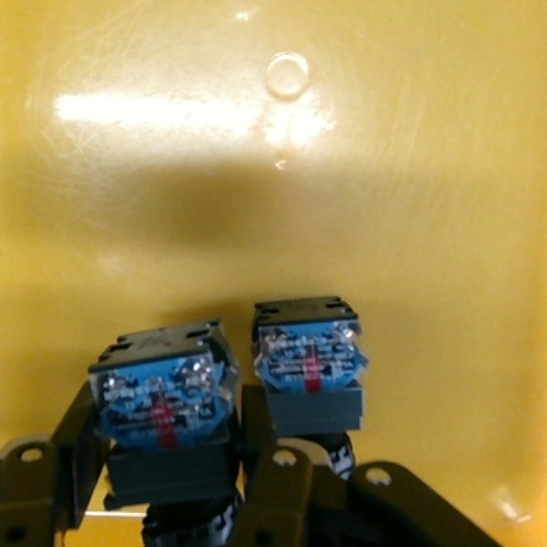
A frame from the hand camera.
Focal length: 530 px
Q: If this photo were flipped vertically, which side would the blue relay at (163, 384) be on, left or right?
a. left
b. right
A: a
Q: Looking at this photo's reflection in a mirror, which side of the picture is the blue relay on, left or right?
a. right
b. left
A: a
